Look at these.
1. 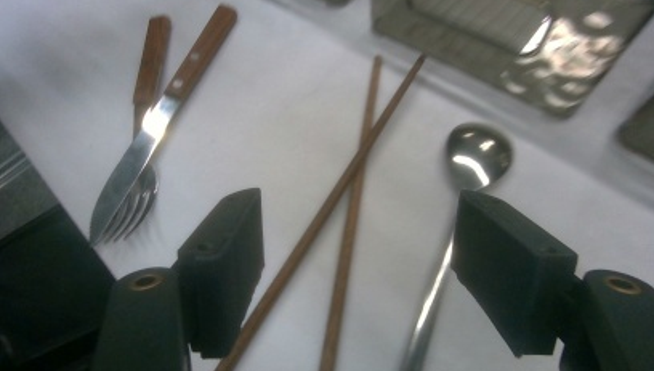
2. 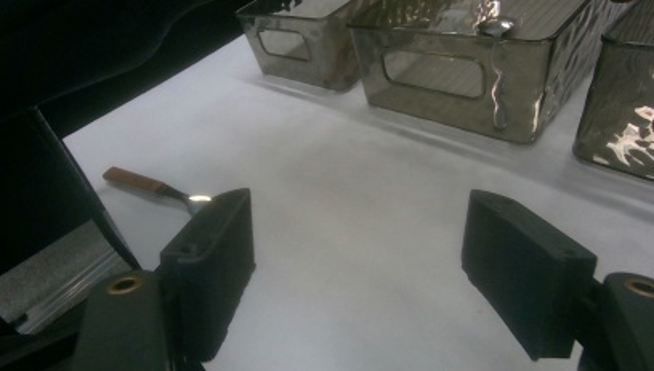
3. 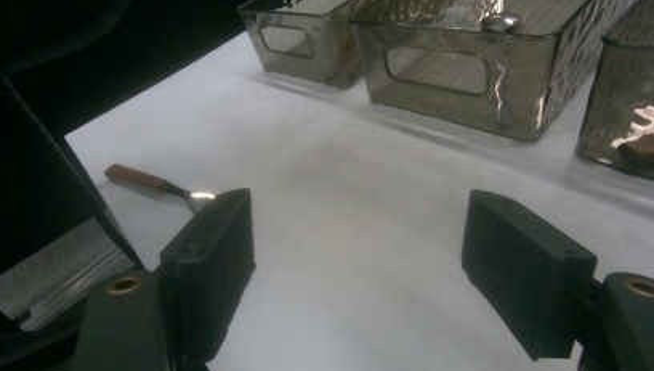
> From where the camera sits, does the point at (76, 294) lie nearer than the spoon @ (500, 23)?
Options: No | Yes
No
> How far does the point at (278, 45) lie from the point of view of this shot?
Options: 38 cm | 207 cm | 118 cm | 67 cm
38 cm
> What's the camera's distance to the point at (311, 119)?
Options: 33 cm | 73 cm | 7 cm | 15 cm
33 cm
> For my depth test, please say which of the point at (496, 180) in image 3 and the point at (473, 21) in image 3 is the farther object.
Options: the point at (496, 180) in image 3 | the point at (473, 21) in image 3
the point at (473, 21) in image 3
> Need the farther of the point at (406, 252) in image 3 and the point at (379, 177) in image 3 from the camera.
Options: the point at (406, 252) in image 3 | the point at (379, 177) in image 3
the point at (379, 177) in image 3
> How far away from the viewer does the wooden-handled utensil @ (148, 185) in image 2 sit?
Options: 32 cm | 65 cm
32 cm
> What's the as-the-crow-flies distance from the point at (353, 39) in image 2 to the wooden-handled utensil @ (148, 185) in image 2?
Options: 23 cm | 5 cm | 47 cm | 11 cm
23 cm
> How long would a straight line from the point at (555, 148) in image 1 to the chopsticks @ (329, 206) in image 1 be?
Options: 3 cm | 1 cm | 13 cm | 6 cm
13 cm
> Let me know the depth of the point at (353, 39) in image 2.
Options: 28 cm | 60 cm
28 cm
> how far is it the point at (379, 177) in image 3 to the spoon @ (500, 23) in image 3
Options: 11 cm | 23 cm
23 cm
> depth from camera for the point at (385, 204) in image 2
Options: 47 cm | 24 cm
24 cm
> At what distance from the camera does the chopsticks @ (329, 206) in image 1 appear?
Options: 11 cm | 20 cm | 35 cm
20 cm
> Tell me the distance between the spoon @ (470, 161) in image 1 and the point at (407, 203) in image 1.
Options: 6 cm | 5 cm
5 cm
